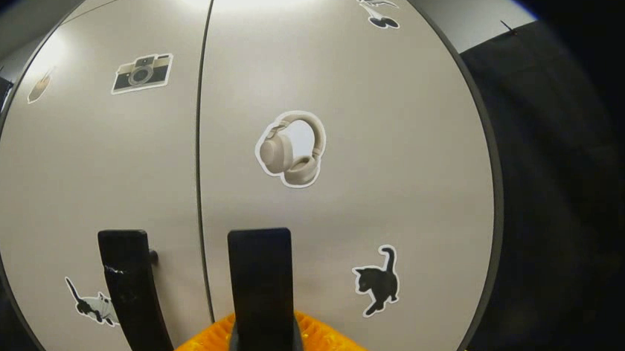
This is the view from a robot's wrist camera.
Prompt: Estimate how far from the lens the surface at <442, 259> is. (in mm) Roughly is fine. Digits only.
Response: 174

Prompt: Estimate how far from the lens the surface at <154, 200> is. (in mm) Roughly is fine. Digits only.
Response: 136

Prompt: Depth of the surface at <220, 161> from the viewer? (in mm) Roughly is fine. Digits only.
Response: 149

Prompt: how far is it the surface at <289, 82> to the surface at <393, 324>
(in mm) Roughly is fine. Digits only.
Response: 237

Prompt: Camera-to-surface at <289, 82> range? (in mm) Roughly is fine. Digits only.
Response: 170

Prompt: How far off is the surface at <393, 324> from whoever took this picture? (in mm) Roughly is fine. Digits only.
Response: 157

